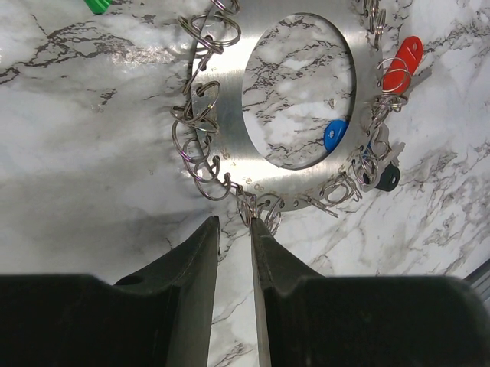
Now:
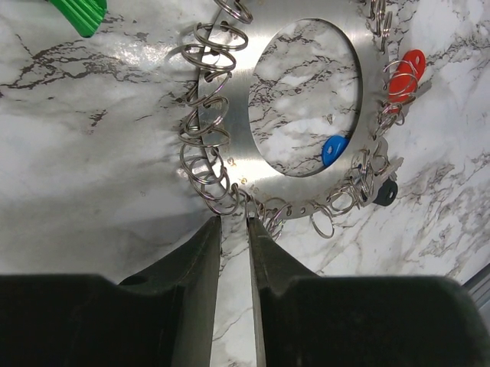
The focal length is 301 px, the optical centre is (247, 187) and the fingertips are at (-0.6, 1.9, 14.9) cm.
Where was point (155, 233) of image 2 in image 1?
[162, 212]
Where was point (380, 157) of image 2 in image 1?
[381, 142]
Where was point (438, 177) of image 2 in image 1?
[440, 164]
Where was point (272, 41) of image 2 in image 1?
[272, 26]
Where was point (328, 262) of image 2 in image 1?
[331, 247]
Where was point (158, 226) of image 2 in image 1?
[165, 206]
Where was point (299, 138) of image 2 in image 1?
[302, 122]
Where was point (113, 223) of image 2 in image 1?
[123, 200]
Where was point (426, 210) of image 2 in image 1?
[429, 198]
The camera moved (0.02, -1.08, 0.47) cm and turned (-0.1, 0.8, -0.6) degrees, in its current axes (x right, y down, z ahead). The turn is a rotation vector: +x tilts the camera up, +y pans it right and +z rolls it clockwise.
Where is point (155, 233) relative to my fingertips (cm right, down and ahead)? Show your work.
In image 1: (162, 212)
Lens distortion: small
Corrected for the turn = (162, 212) rotated by (0.1, -0.8, 0.6) degrees = (157, 211)
Shift in y = 211 − 233 = -22 px
Pixels from centre = 211 − 187 = 24 px
Depth = (focal length × move down − pixels from centre × move ahead) ÷ shift = (301 × (-1.08) − 24 × 0.47) ÷ (-22) = (-325.08 − 11.28) ÷ (-22) = -336.36 ÷ (-22) = 15.3 cm
Right of the camera = (x − centre x) × depth ÷ focal length = (155 − 247) × 15.3 ÷ 301 = -4.7 cm
Down from the camera = (y − centre y) × depth ÷ focal length = (233 − 187) × 15.3 ÷ 301 = 2.3 cm
From the fingertips = (right, down, depth) − fingertips = (-4.7, 2.3, 15.3) − (-0.6, 1.9, 14.9) = (-4.1, 0.4, 0.4) cm
Would the fingertips close on that exact spot? maybe
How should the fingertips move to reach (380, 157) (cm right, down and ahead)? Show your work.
In image 1: (381, 142)
Lens distortion: small
Corrected for the turn = (381, 142) rotated by (0.1, -0.8, 0.6) degrees = (376, 143)
Shift in y = 143 − 157 = -14 px
Pixels from centre = 143 − 187 = -44 px
Depth = (focal length × move down − pixels from centre × move ahead) ÷ shift = (301 × (-1.08) − (-44) × 0.47) ÷ (-14) = (-325.08 − (-20.68)) ÷ (-14) = -304.4 ÷ (-14) = 21.7 cm
Right of the camera = (x − centre x) × depth ÷ focal length = (380 − 247) × 21.7 ÷ 301 = 9.6 cm
Down from the camera = (y − centre y) × depth ÷ focal length = (157 − 187) × 21.7 ÷ 301 = -2.2 cm
From the fingertips = (right, down, depth) − fingertips = (9.6, -2.2, 21.7) − (-0.6, 1.9, 14.9) = (10.2, -4.1, 6.8) cm
Would the fingertips close on that exact spot? no
